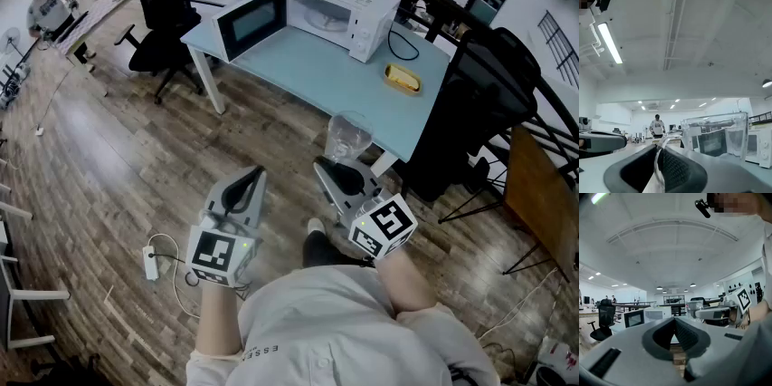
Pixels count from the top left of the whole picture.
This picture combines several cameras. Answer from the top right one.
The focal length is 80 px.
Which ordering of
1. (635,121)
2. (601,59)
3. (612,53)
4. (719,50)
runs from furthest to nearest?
1. (635,121)
2. (719,50)
3. (601,59)
4. (612,53)

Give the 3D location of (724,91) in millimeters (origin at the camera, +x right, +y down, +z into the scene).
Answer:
(2427, -290, 3947)

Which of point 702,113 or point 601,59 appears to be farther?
point 702,113

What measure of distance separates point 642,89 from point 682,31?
2.377 meters

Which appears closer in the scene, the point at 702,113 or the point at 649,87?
the point at 649,87

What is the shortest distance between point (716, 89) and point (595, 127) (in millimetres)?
5454

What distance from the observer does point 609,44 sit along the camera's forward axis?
4.251ft

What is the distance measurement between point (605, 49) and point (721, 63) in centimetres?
457.2

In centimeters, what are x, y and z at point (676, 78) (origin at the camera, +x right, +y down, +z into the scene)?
(5.4, -74.6, 340.7)

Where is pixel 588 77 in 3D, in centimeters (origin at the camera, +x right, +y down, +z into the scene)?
(-317.9, -80.5, 205.6)

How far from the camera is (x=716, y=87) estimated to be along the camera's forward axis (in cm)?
384.7

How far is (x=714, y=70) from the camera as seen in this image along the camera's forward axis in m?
3.956

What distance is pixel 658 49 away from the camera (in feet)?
8.187

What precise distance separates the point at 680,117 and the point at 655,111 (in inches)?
79.26

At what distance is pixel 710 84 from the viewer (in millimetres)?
3777

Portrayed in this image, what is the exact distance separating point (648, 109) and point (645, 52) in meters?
4.026

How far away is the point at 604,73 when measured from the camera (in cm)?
255.3

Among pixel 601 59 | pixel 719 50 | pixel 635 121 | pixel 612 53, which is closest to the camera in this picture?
pixel 612 53

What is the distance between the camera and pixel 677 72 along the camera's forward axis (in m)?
3.478

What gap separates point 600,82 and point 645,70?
6.691 ft

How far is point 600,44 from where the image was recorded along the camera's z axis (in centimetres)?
117.7

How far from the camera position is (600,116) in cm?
239.6

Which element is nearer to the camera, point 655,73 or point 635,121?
point 655,73
